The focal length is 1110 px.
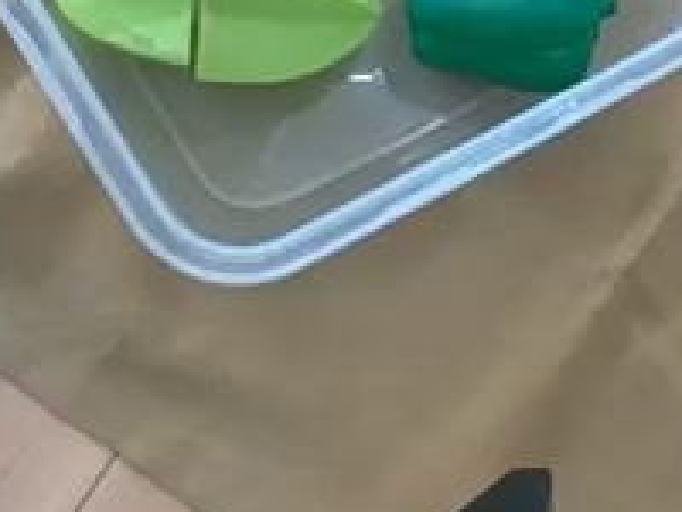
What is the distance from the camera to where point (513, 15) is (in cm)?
29.9

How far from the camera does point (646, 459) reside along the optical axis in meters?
0.31

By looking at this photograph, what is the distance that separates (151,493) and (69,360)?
0.132 ft

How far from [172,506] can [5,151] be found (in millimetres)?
101

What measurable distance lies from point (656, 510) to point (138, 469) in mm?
144

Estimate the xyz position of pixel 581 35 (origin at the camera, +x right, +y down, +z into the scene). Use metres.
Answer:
(0.066, -0.060, 0.301)

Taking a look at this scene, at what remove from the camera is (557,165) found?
0.33 m

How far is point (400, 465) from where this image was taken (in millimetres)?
309

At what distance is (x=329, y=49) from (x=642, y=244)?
0.352 ft

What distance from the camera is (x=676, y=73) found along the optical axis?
0.34m

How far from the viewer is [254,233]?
317 mm

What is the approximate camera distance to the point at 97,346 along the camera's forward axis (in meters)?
0.31

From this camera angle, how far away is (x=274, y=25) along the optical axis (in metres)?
0.30

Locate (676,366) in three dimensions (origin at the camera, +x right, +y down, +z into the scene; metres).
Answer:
(0.100, 0.033, 0.320)

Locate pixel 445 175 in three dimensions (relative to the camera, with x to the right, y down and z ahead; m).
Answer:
(0.025, -0.019, 0.260)

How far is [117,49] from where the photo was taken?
29.9 centimetres

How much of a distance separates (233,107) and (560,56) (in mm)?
91
